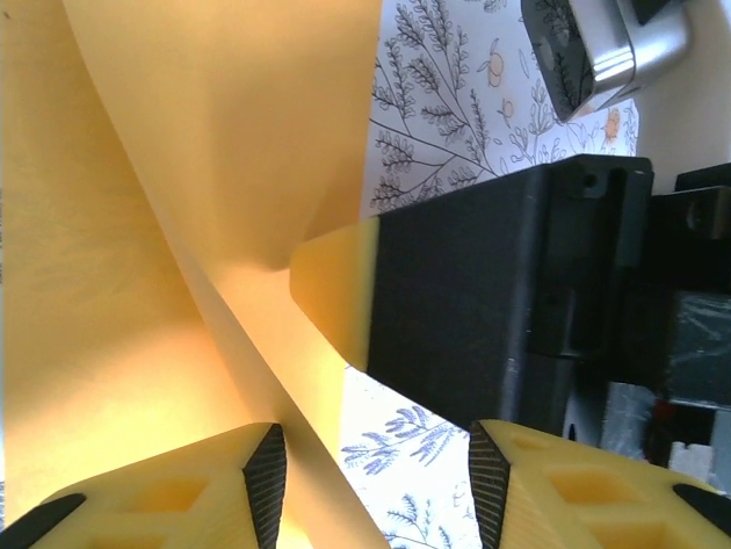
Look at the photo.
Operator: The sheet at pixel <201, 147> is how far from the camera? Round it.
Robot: 12 centimeters
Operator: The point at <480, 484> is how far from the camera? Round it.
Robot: 9 centimeters
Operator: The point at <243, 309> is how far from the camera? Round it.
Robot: 13 centimeters
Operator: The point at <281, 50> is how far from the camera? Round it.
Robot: 13 centimeters
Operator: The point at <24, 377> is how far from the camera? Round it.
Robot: 10 centimeters
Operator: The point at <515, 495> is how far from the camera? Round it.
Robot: 7 centimeters
